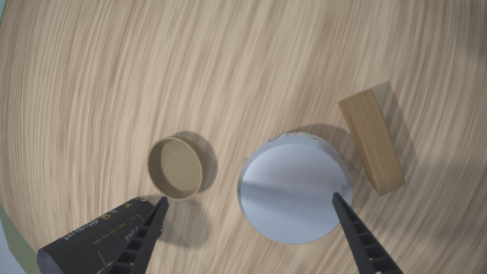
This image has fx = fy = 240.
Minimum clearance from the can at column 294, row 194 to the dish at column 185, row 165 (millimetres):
35
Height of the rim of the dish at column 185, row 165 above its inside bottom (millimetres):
15
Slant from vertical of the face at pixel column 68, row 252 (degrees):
0
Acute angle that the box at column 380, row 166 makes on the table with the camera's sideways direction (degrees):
63
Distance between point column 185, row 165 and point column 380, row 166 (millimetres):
164
